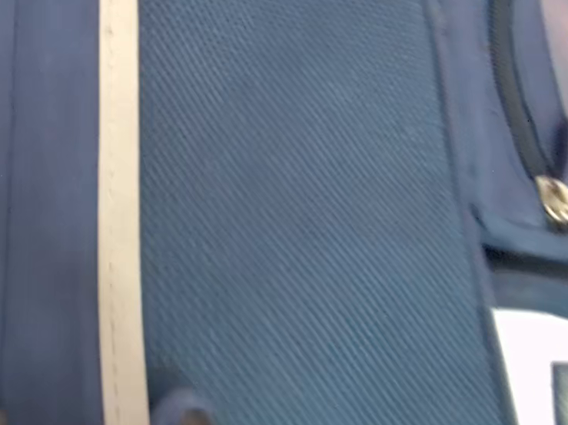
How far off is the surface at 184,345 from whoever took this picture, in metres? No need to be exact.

about 0.11m

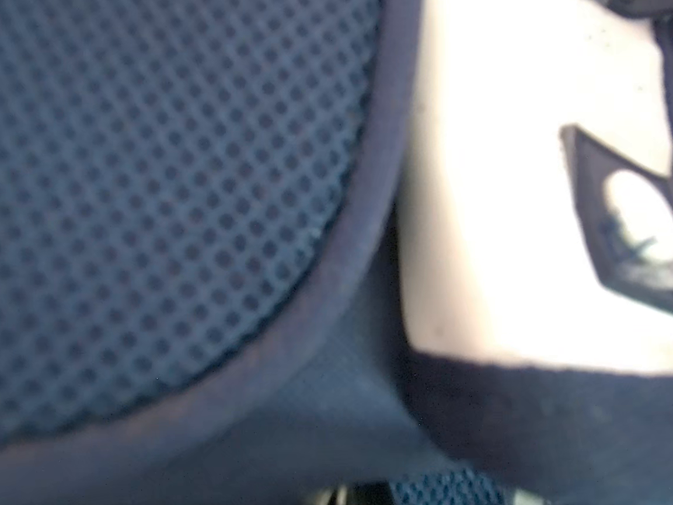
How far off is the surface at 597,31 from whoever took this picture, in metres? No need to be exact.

about 0.07m

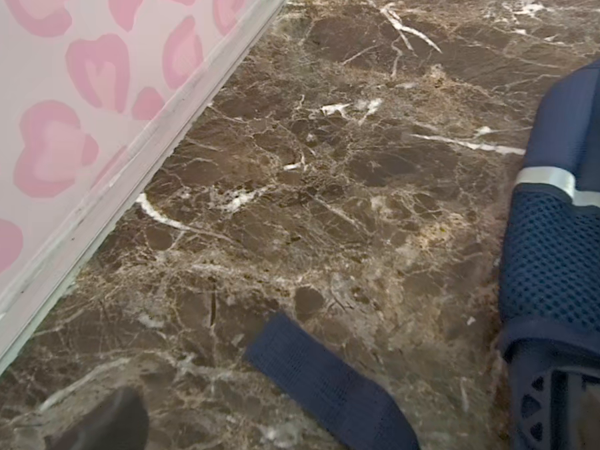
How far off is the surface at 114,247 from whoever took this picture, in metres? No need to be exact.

about 0.28m

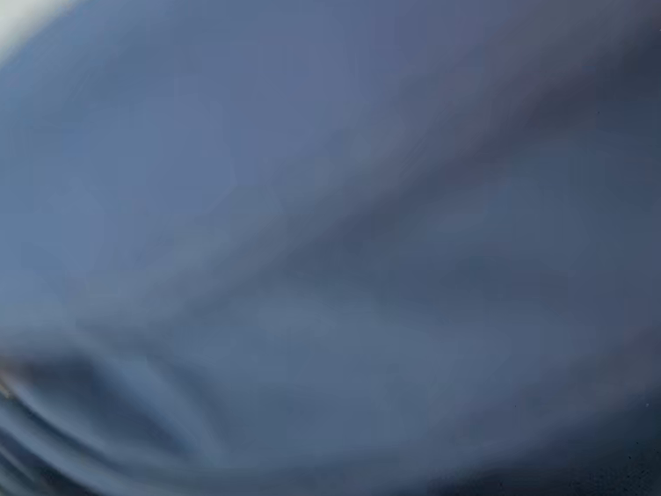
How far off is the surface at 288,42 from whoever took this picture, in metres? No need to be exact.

about 0.09m

